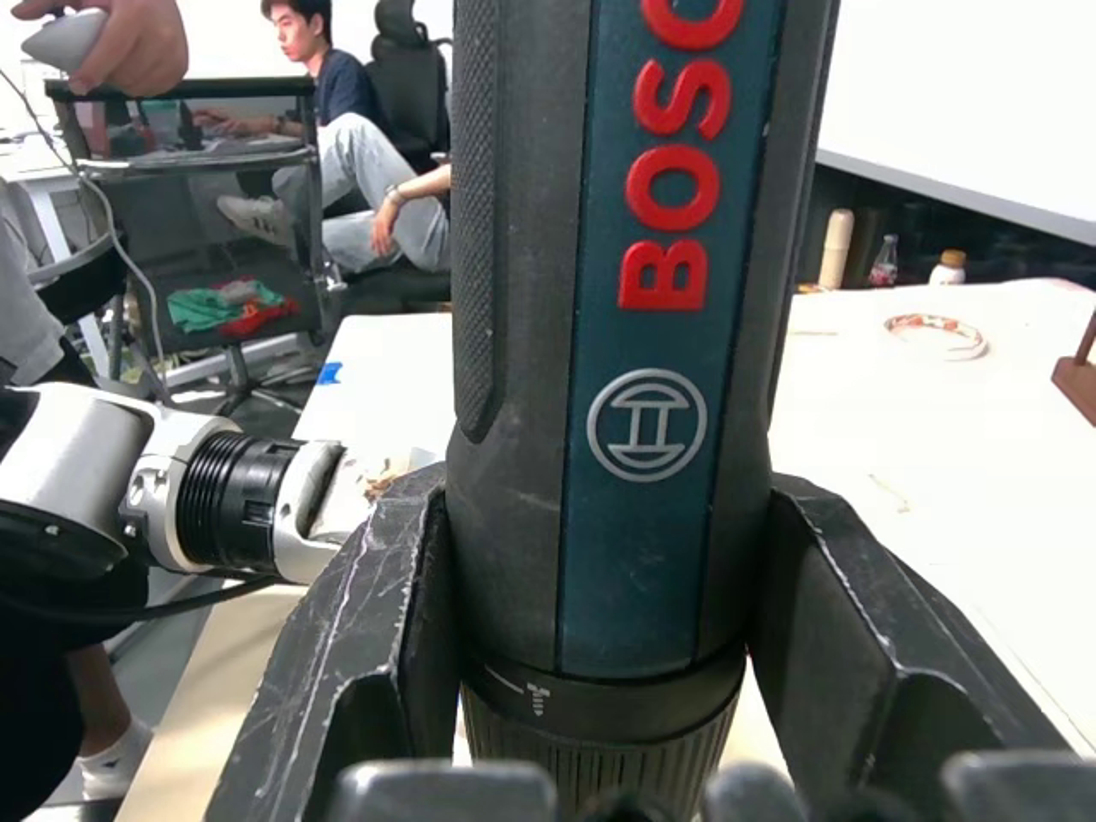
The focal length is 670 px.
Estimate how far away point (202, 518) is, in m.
0.265
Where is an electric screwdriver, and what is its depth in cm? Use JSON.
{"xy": [629, 170], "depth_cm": 5.8}
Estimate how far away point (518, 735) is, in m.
0.081
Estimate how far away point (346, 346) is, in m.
0.643
